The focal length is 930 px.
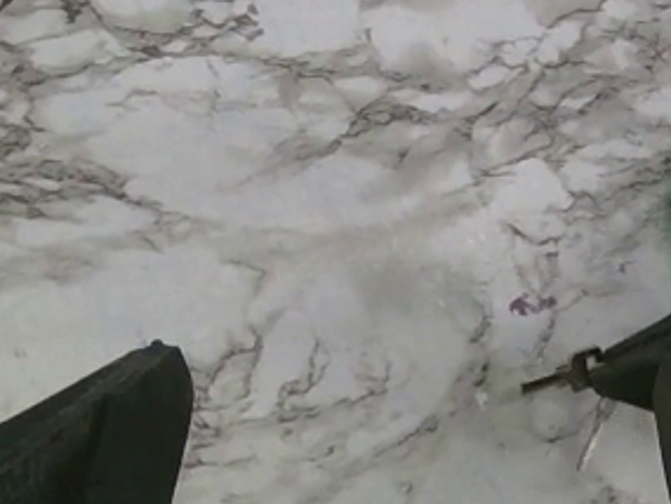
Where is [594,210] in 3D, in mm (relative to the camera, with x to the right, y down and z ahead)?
(126, -20, 439)

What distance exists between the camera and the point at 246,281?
37.4 centimetres

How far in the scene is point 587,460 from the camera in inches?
16.11

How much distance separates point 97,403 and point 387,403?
0.272m

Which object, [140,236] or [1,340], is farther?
[140,236]

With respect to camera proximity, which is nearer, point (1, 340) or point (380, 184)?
point (1, 340)

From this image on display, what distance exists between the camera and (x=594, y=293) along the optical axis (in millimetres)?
429

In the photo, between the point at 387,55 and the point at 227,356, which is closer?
the point at 227,356

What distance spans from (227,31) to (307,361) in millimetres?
141

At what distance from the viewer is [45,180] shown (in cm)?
35.7

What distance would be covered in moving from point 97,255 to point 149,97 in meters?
0.067

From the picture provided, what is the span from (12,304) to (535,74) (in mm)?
256

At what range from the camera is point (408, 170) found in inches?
16.10

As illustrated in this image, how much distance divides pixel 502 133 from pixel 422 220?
0.063 m

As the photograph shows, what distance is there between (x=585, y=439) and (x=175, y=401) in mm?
304

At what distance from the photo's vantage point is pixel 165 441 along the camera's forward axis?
0.143 metres

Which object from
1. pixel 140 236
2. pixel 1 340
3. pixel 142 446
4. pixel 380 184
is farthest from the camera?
pixel 380 184

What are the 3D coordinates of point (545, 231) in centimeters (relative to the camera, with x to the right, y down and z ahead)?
(9.9, -0.9, 42.6)

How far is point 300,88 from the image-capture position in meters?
0.399

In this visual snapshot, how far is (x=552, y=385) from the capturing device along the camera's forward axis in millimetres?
410

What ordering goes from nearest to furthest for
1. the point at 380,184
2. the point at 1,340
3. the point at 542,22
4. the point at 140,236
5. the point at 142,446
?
the point at 142,446 → the point at 1,340 → the point at 140,236 → the point at 380,184 → the point at 542,22

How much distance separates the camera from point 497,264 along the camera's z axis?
1.358ft

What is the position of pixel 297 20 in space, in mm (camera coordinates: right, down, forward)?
(-15, -100, 406)
